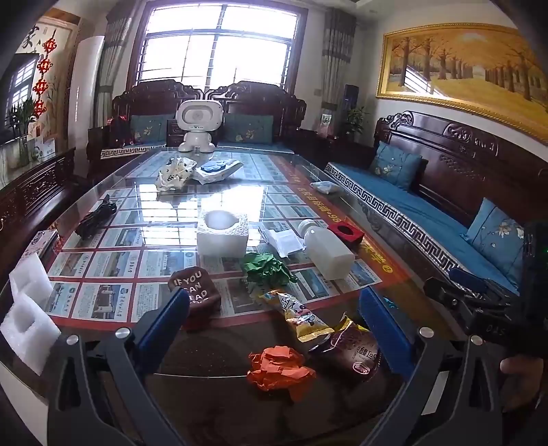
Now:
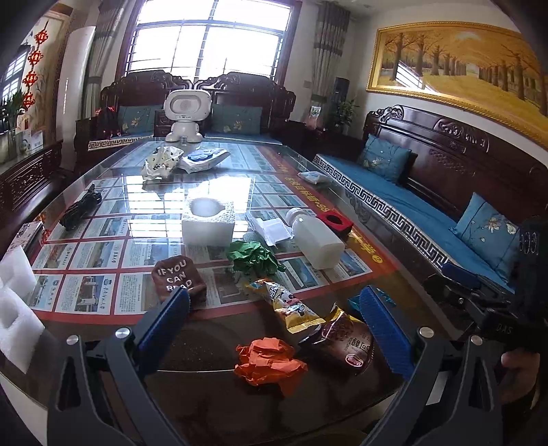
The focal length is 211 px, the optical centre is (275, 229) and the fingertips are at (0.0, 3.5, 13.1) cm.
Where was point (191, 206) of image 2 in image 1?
[206, 219]
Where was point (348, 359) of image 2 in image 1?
[355, 366]
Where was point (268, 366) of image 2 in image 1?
[279, 373]
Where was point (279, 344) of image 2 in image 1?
[289, 352]
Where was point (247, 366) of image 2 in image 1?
[258, 372]
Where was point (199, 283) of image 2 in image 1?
[214, 293]
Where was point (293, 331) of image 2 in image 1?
[303, 340]
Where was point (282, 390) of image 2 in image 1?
[291, 395]
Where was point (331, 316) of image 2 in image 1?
[340, 326]
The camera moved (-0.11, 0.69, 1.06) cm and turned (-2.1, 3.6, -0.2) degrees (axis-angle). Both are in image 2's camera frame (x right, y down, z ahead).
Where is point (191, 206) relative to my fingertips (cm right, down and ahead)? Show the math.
Match in image 1: (206, 219)
Lens distortion: small
Without the rotation = (206, 219) rotated by (2.1, -3.6, 0.2) degrees = (191, 211)
Parallax in y = 211 − 206 = 5 px, too small to triangulate
Depth ≈ 33.6 cm
Right of the camera ≈ -14.1 cm
Down from the camera ≈ -3.8 cm
From the fingertips = (right, down, depth) − fingertips = (-14.1, -3.8, 33.6) − (0.0, 3.5, 13.1) = (-14.1, -7.3, 20.5) cm
Between the fingers? no
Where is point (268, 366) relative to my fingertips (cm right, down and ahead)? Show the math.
Match in image 1: (279, 373)
Lens distortion: too large to triangulate
Depth ≈ 15.3 cm
Right of the camera ≈ -0.6 cm
Down from the camera ≈ 11.8 cm
From the fingertips = (right, down, depth) − fingertips = (-0.6, 11.8, 15.3) − (0.0, 3.5, 13.1) = (-0.6, 8.3, 2.2) cm
Between the fingers? no
